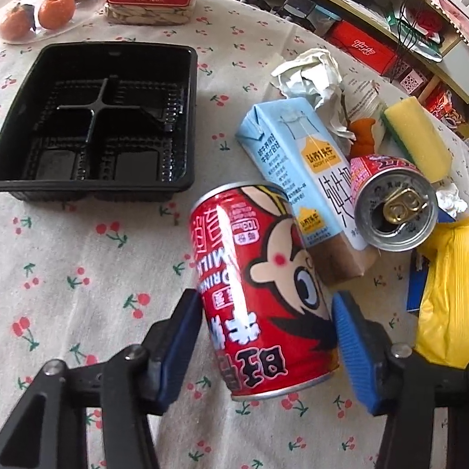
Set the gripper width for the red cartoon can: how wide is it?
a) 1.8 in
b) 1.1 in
a

